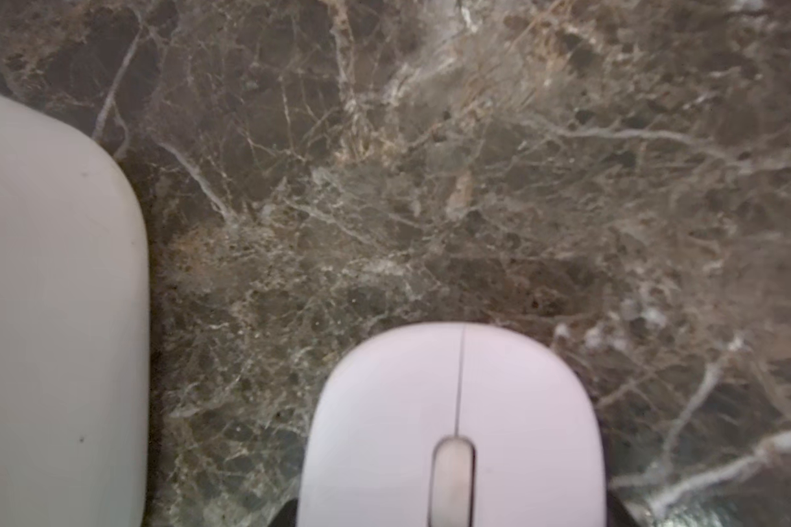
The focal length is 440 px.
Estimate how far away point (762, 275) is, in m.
0.10
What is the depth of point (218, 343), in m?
0.14
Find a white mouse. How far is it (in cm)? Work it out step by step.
Position in the image: (452, 520)
Endpoints: (299, 492), (604, 492)
Apparent size = 604 - 299 = 305 px
Physical size: about 5.7 cm
Depth = focal length * physical size / apparent size = 440 * 5.7 / 305 = 8.2 cm
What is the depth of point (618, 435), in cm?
11.1
